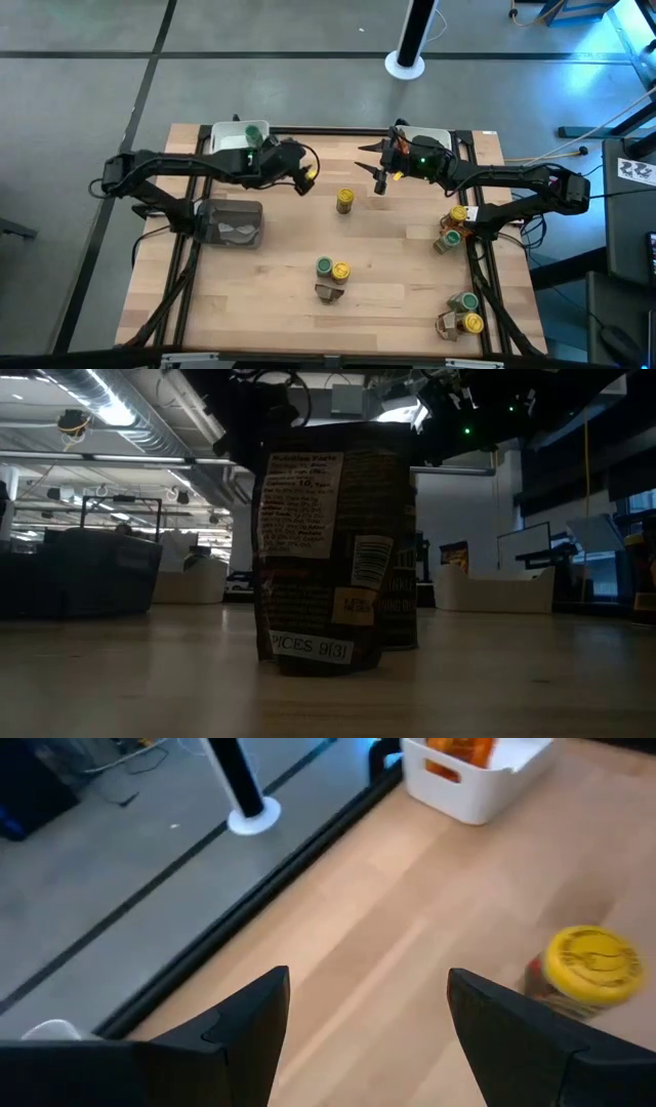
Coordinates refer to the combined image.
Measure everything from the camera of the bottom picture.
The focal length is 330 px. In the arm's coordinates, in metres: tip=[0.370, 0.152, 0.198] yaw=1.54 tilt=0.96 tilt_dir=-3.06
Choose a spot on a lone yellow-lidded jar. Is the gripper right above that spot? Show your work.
Lone yellow-lidded jar: at (585, 969)
Going straight down, the gripper lands at: (382, 1086)
Offset right in the image ≈ 0.125 m
Offset up in the image ≈ 0.042 m
Image right, in the arm's axes = (cos(yaw), sin(yaw)) = (cos(1.54), sin(1.54)) = (0.031, 1.000)
Image up, in the arm's axes = (-sin(yaw), cos(yaw)) = (-1.000, 0.031)
Move = offset right · image right + offset up · image up = 0.125 · (0.031, 1.000) + 0.042 · (-1.000, 0.031) = (-0.038, 0.126) m
Target = tip + move = (0.370, 0.152) + (-0.038, 0.126) = (0.332, 0.278) m
Length of the move = √((-0.038)² + 0.126²) = 0.132 m
Lined up (within 0.02 m)? 0.132 ≥ 0.02, so no
